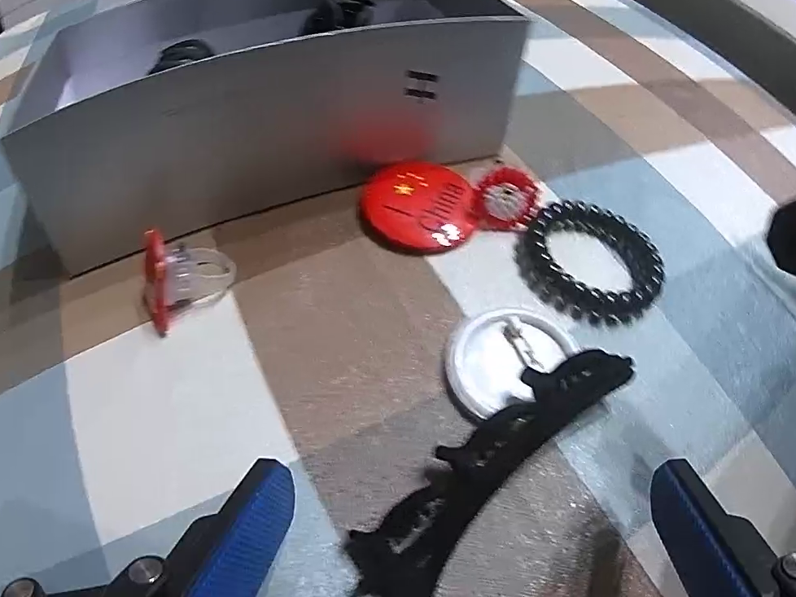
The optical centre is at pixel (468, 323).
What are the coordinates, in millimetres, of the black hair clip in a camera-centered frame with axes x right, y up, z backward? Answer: (0, -35, -126)
